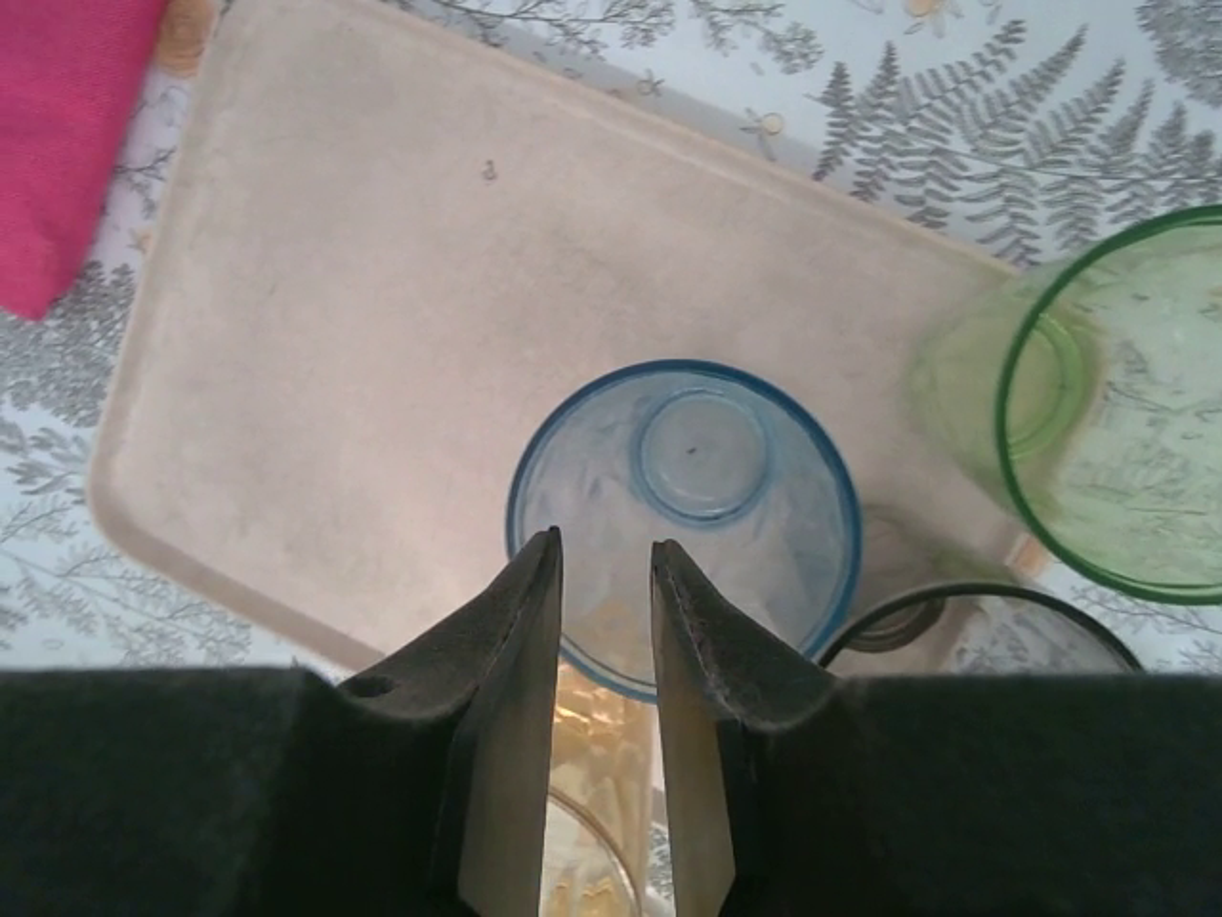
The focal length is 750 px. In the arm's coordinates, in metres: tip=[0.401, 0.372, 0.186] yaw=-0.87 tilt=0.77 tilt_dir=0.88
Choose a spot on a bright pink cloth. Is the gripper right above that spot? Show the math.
Bright pink cloth: pixel (73, 56)
Where the gripper would land: (651, 494)
Offset right in the picture ≈ -0.248 m
Offset up in the picture ≈ 0.162 m
Picture right, in the arm's axes = (cos(yaw), sin(yaw)) = (cos(-0.87), sin(-0.87)) = (0.645, -0.764)
Picture up, in the arm's axes = (-sin(yaw), cos(yaw)) = (0.764, 0.645)
Move = offset right × picture right + offset up × picture up = -0.248 × (0.645, -0.764) + 0.162 × (0.764, 0.645) = (-0.036, 0.294) m
Goal = tip + move = (0.401, 0.372) + (-0.036, 0.294) = (0.365, 0.666) m
Length of the move = √((-0.036)² + 0.294²) = 0.296 m
Lined up (within 0.02 m)? 0.296 ≥ 0.02, so no
